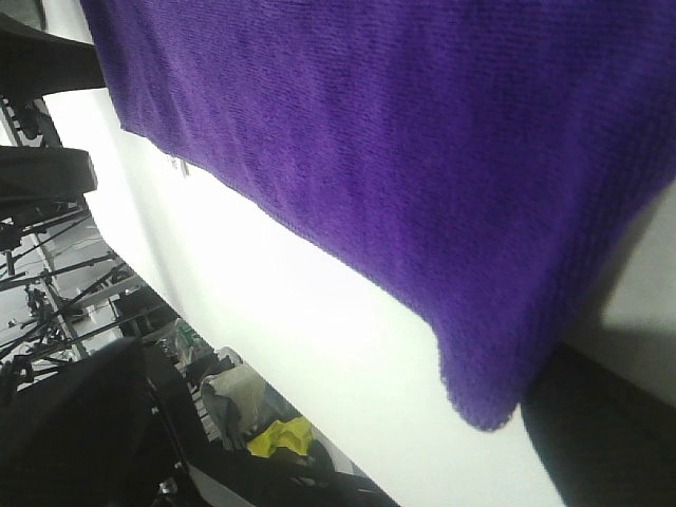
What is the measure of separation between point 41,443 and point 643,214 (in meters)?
0.100

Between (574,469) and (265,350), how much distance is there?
0.195m

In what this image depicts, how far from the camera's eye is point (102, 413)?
0.098 metres

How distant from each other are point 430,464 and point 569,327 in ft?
0.319

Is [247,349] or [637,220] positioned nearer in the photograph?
[637,220]

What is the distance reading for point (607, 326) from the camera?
9.8 cm

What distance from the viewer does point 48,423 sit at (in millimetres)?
82

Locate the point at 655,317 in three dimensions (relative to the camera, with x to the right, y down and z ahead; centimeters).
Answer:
(5.3, 1.4, 9.0)

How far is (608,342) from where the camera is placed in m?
0.100

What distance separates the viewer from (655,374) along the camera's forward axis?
95 millimetres

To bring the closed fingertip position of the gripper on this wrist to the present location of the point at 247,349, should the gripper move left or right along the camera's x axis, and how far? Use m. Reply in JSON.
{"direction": "left", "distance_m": 0.052}

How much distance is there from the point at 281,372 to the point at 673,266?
0.214 m

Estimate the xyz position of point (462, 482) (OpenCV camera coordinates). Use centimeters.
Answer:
(3.9, 7.8, 16.9)

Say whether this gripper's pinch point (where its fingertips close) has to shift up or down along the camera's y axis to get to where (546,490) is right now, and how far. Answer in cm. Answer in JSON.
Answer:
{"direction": "down", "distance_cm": 3.5}

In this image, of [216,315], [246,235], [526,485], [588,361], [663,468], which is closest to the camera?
[663,468]

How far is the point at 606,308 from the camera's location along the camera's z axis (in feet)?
0.318

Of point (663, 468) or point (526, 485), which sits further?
point (526, 485)

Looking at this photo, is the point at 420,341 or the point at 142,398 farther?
the point at 420,341

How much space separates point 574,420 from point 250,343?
0.709 feet

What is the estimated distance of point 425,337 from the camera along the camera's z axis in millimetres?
156

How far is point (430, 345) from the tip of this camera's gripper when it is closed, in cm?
4.3

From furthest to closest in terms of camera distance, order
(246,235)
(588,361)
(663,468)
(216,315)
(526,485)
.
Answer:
(216,315) > (246,235) > (526,485) > (588,361) > (663,468)

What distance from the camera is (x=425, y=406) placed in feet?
0.553

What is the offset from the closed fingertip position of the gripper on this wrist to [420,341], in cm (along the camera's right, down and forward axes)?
(2.4, 0.0, 3.7)

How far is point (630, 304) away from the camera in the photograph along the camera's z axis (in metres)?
0.092

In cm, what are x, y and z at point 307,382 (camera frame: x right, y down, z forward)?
(-1.4, 6.9, 24.7)
